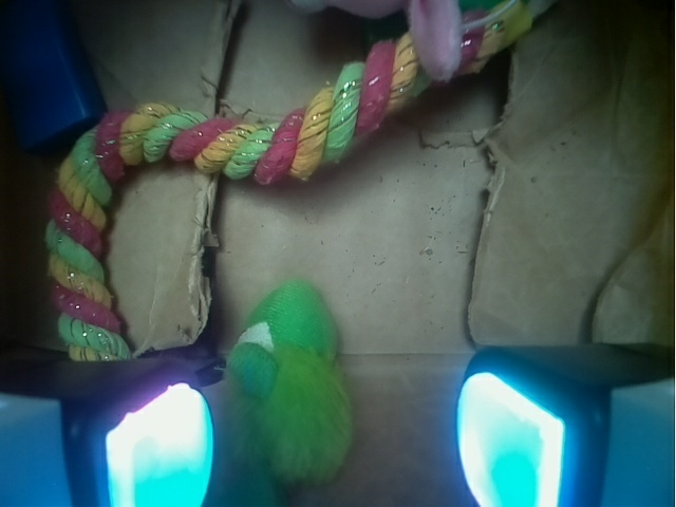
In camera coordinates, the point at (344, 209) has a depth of 14 centimeters.
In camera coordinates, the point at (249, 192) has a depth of 14 centimeters.
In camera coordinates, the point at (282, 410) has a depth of 9 centimeters.
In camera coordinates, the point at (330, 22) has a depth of 13 centimeters.
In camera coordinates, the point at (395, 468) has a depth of 14 centimeters.
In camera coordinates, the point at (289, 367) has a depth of 10 centimeters.
